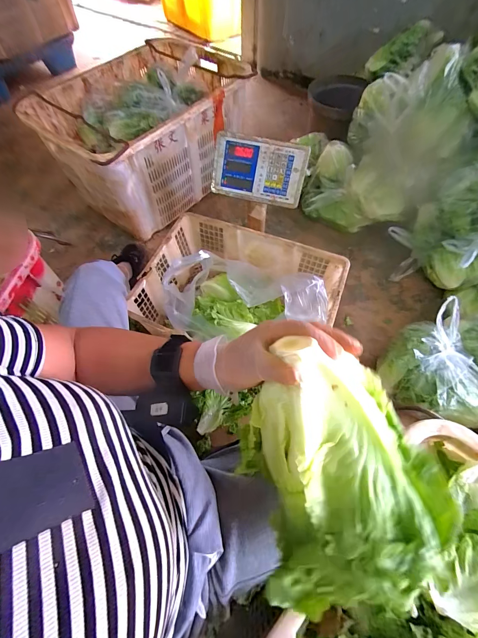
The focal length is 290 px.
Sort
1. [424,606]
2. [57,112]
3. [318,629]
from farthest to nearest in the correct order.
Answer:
[57,112], [318,629], [424,606]

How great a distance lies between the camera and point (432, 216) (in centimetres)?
86.5

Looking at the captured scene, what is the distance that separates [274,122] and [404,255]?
90.6cm

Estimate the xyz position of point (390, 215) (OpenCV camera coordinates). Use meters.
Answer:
(0.512, -0.350, 0.980)

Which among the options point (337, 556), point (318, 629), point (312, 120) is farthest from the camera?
point (312, 120)

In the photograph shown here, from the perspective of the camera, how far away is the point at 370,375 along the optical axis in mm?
279

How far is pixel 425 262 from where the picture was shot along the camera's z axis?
92.0 cm

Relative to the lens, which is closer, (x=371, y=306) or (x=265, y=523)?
(x=265, y=523)

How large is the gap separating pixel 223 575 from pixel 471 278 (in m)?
0.995

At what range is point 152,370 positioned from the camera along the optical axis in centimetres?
33.3

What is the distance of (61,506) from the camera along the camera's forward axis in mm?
192

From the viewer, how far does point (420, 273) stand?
0.988m

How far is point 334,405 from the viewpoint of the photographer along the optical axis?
247 mm

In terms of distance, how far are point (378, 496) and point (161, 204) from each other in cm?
103.9

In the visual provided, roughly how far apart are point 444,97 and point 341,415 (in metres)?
1.151

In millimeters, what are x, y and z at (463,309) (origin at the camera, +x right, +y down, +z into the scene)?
(674, -29, 872)

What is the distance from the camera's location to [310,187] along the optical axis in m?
1.127

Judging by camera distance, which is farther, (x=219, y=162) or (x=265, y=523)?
(x=219, y=162)

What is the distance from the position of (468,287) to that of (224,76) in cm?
107.1

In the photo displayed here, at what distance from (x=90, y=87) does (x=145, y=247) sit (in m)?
0.541

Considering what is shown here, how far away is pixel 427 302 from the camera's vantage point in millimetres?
963

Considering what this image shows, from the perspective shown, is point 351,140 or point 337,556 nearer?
point 337,556

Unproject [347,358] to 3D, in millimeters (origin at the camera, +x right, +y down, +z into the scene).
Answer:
(99, 36, 265)
